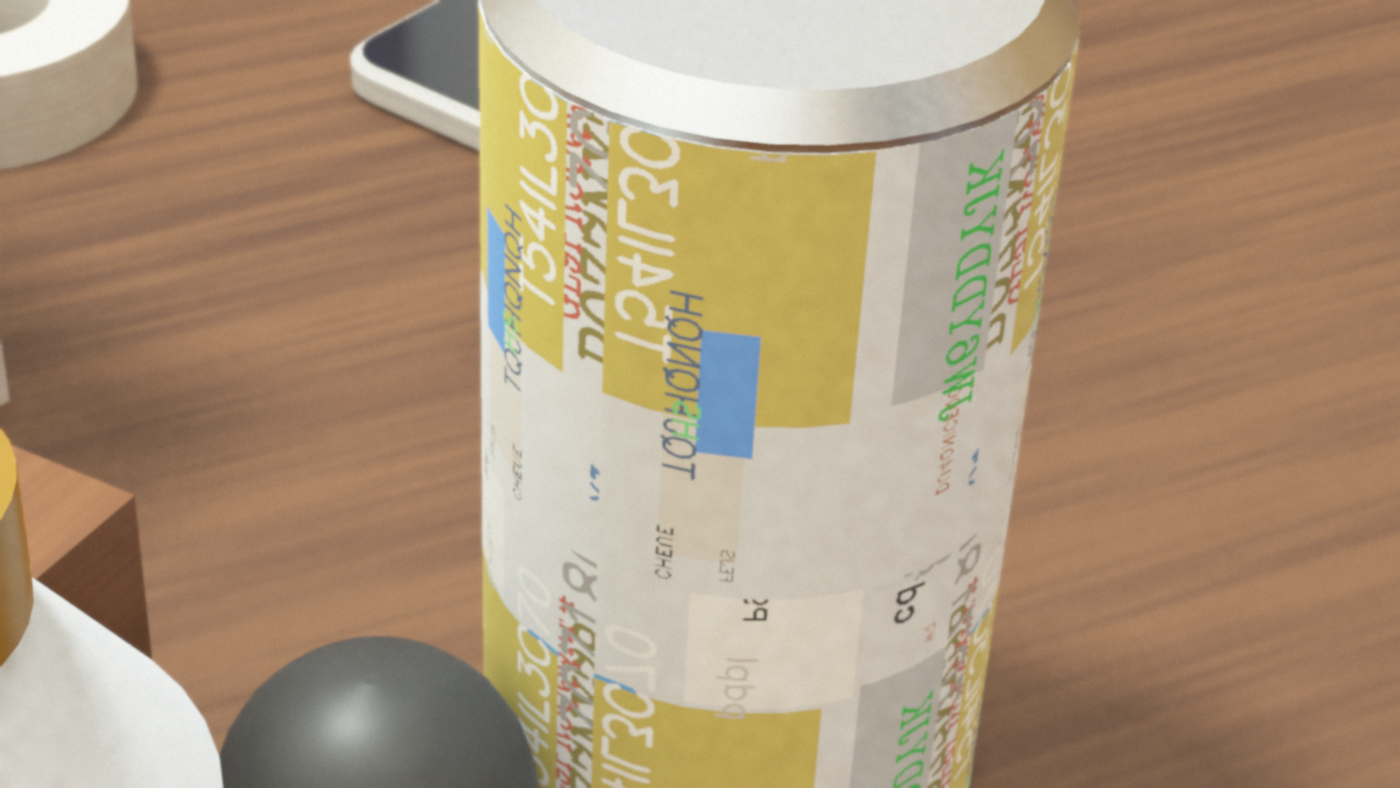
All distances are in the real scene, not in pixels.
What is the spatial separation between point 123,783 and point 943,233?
0.340 ft

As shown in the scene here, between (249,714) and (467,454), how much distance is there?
10.2 cm

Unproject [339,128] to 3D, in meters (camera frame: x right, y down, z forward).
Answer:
(-0.067, -0.050, 0.488)

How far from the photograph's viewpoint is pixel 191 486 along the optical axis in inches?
15.76

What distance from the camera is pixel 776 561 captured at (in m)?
0.29

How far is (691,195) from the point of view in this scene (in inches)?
10.46

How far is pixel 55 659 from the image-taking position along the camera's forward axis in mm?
218

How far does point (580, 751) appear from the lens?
31.9cm

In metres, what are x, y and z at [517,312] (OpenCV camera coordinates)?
(-0.020, -0.009, 0.291)

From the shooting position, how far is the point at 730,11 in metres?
0.27

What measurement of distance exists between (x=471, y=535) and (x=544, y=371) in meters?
0.11

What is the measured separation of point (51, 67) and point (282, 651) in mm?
145

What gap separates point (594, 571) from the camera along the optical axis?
0.30 m

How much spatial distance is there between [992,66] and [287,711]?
0.11 m

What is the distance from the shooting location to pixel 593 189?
0.890 feet

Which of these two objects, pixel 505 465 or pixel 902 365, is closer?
pixel 902 365

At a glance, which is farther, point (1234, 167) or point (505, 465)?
point (1234, 167)

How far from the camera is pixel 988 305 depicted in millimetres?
284

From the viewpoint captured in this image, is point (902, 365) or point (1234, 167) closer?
point (902, 365)

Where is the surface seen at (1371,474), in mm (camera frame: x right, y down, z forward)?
(107, 13, 416)

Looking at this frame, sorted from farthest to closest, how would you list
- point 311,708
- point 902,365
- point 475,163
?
point 475,163 > point 311,708 > point 902,365

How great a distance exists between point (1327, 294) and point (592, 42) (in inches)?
8.89

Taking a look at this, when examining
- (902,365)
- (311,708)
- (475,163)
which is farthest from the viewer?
(475,163)
